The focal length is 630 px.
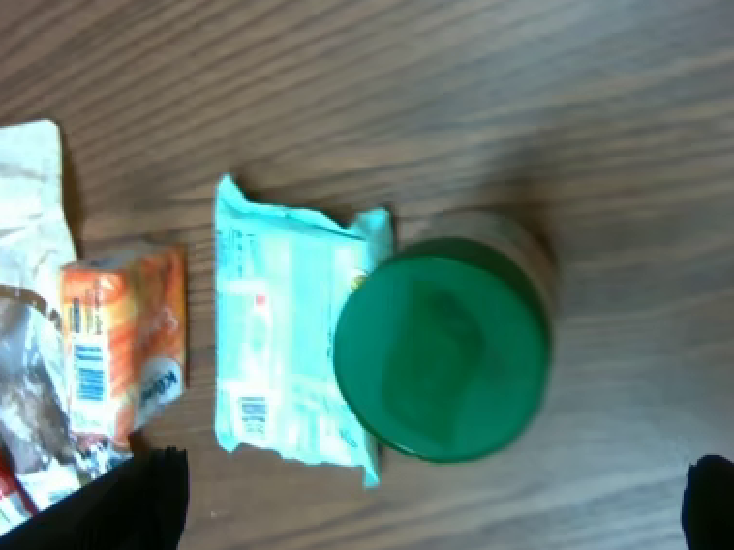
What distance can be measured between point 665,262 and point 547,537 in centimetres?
13.6

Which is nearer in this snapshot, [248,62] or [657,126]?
[657,126]

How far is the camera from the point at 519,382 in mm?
178

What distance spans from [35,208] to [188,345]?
0.092 metres

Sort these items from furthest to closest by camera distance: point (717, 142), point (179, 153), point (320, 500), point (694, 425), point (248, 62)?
point (320, 500) > point (179, 153) > point (248, 62) > point (694, 425) > point (717, 142)

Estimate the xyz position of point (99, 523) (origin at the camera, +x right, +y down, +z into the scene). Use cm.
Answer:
(-3.1, 2.9, 7.8)

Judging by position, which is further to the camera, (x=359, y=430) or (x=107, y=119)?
(x=107, y=119)

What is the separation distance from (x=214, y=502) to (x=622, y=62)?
0.283 m

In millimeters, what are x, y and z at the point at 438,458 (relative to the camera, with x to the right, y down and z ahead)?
(23, 56, 192)

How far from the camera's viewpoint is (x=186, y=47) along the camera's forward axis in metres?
0.277

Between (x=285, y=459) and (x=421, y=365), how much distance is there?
0.152 meters

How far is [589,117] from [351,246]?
0.104 meters

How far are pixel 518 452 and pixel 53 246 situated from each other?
0.234 meters

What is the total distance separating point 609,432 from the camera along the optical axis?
10.13 inches

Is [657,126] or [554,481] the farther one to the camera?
[554,481]

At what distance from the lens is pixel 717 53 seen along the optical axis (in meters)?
0.210

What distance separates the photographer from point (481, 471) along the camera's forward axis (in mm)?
281

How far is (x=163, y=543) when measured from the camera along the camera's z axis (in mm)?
93

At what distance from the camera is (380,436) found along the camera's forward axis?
19.6cm

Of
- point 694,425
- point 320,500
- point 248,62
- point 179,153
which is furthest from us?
point 320,500

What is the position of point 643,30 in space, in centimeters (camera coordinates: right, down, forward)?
(10.1, -8.9, 21.6)

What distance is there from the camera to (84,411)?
27.5 centimetres

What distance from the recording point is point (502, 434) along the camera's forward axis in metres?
0.184
